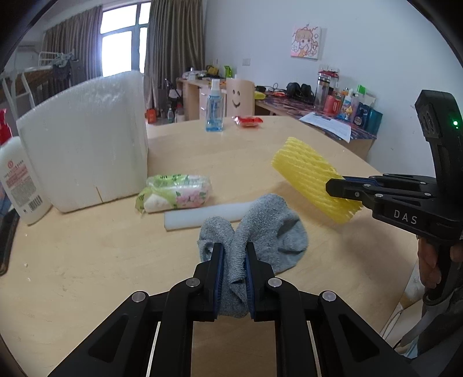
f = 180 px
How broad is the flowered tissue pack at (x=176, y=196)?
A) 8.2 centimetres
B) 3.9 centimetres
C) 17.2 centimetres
B
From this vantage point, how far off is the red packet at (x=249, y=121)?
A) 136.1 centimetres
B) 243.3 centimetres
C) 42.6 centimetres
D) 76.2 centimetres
C
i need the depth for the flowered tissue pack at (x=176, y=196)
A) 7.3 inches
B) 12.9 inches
A
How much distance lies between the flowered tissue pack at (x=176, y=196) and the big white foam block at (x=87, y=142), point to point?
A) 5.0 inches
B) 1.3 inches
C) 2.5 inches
A
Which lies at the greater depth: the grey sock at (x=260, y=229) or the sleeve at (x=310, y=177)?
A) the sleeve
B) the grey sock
A
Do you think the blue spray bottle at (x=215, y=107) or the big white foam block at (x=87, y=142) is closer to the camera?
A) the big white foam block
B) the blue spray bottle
A
